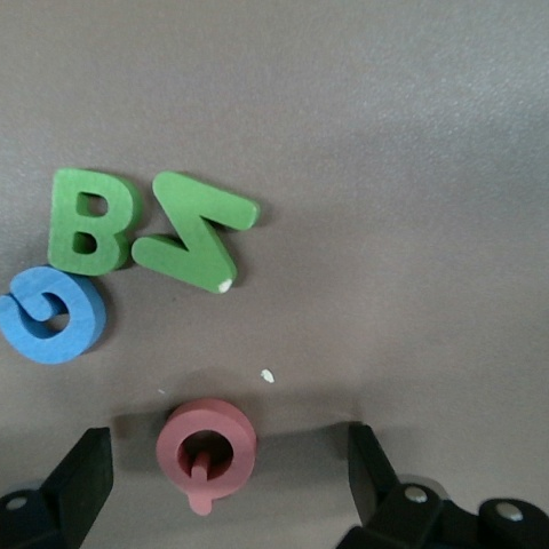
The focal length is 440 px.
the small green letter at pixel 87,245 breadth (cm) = 2.3
